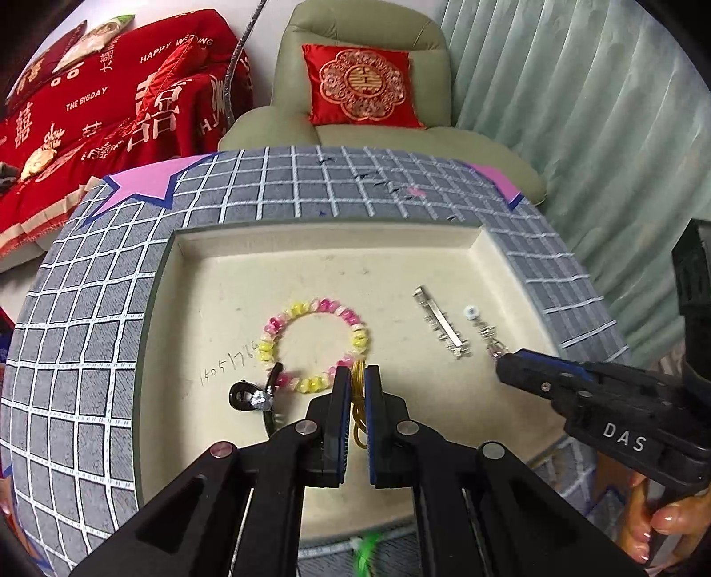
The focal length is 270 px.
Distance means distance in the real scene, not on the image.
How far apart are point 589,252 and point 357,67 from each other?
965 millimetres

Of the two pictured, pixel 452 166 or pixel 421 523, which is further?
pixel 452 166

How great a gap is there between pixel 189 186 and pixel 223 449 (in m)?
0.329

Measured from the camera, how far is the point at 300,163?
1.087 ft

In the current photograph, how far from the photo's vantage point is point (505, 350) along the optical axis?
0.203 m

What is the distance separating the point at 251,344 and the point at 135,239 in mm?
190

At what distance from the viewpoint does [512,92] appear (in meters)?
0.709

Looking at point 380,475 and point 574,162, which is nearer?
point 380,475

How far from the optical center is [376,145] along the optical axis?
68.2 centimetres

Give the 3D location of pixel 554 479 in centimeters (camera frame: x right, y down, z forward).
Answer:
(15.4, 13.9, 14.0)

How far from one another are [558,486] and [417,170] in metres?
0.429

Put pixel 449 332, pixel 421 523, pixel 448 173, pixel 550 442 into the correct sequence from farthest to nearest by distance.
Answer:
1. pixel 448 173
2. pixel 449 332
3. pixel 550 442
4. pixel 421 523

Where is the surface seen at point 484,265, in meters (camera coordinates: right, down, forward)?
(0.128, -0.039, 0.257)

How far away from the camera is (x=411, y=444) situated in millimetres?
69

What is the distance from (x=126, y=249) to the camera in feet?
0.658

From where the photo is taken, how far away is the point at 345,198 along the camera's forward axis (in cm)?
29.2

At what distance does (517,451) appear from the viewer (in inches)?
6.08
